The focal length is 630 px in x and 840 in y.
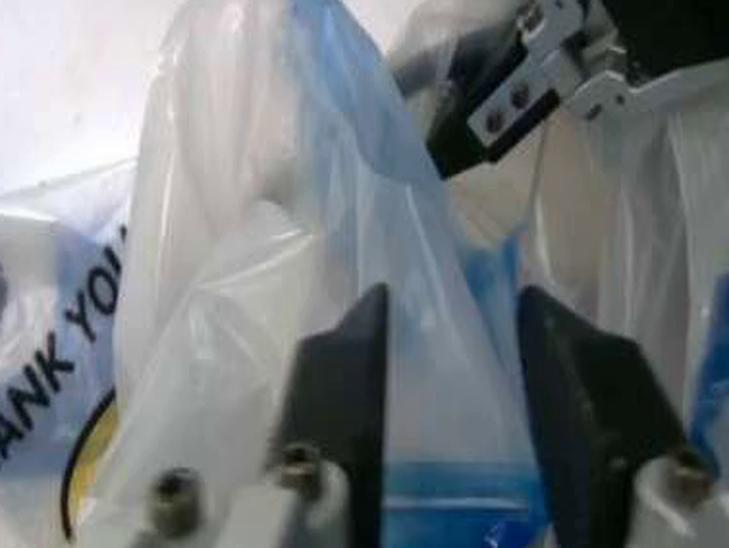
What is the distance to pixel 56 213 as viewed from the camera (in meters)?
0.429

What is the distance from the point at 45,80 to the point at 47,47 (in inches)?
0.75

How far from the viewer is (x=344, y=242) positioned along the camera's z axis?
156 mm

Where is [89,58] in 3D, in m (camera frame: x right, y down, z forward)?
(-0.200, -0.117, 0.479)

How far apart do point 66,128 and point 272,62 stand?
357 mm

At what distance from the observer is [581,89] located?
0.555ft

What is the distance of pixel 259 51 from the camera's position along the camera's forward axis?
163 millimetres

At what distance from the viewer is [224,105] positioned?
0.546ft

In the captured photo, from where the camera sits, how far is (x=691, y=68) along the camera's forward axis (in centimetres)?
14.4

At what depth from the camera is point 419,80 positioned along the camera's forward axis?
203mm

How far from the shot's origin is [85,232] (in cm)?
42.9

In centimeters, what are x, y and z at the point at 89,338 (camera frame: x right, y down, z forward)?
(-18.4, 3.3, 43.2)

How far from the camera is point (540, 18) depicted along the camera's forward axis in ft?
0.547

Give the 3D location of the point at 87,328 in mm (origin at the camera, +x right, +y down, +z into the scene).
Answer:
(-185, 29, 432)

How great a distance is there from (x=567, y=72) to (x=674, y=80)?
0.028m
